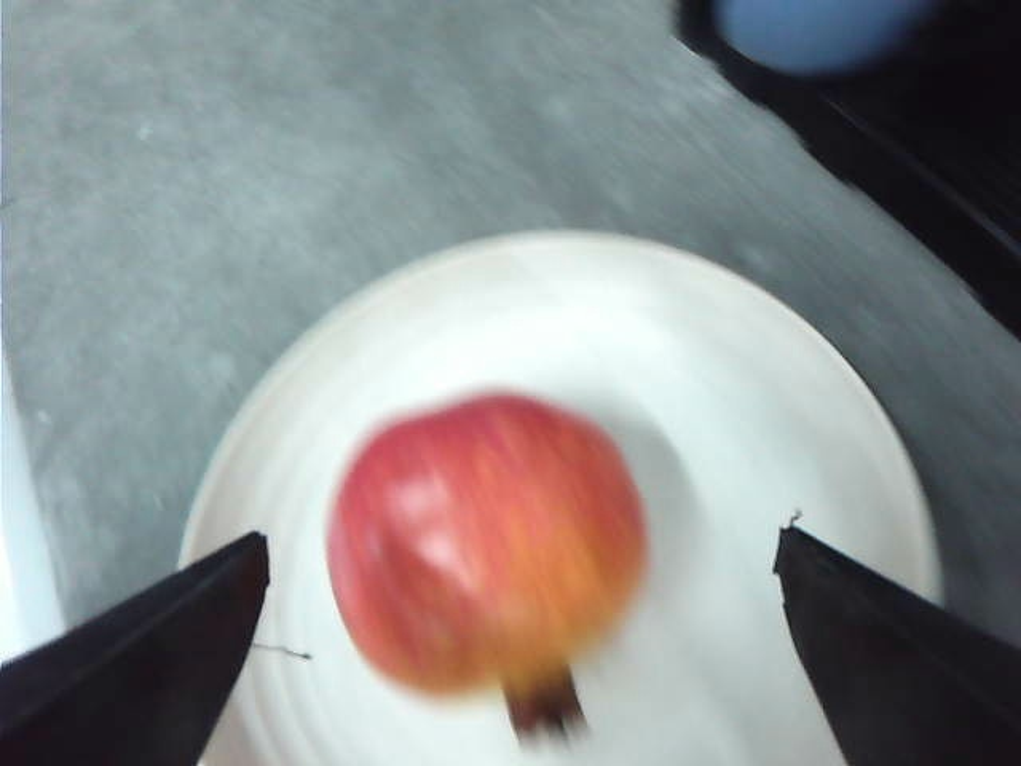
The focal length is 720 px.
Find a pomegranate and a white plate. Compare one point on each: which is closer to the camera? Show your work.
Pomegranate: pixel (487, 533), depth ≈ 15.9 cm
White plate: pixel (742, 422), depth ≈ 21.7 cm
Depths: 15.9 < 21.7
Answer: pomegranate
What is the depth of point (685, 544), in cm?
20.6
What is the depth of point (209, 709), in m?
0.093
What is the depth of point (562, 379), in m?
0.236
